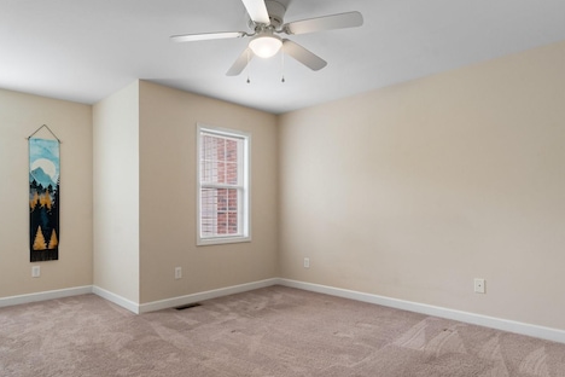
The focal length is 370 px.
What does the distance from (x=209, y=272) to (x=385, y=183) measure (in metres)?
2.38

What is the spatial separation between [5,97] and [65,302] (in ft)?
8.07

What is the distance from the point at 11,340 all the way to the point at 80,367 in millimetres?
996

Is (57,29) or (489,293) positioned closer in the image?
(57,29)

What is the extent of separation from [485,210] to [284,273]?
2.75 m

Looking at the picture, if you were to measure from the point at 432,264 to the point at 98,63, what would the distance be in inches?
153

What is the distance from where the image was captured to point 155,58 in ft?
11.2

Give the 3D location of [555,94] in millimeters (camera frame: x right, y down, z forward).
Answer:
(2288, -775, 3350)

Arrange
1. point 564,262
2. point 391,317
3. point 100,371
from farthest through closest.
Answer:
1. point 391,317
2. point 564,262
3. point 100,371

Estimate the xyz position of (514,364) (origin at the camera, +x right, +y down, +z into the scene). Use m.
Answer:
(1.67, 1.28, 2.73)

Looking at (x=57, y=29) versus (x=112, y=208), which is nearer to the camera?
(x=57, y=29)

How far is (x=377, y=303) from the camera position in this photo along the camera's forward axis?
4337 millimetres

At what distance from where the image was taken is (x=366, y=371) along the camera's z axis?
101 inches

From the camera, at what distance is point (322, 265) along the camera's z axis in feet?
16.1

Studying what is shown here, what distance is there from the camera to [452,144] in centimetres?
391

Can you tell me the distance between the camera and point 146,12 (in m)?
2.63

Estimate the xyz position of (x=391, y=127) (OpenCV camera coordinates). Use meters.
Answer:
(1.23, -0.68, 4.36)

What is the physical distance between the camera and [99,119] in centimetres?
464

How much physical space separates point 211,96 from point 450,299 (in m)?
3.52

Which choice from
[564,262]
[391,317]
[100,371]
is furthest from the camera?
[391,317]

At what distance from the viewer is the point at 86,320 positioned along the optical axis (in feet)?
11.5

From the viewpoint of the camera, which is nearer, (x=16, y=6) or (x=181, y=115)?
(x=16, y=6)

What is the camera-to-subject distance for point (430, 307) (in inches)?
155
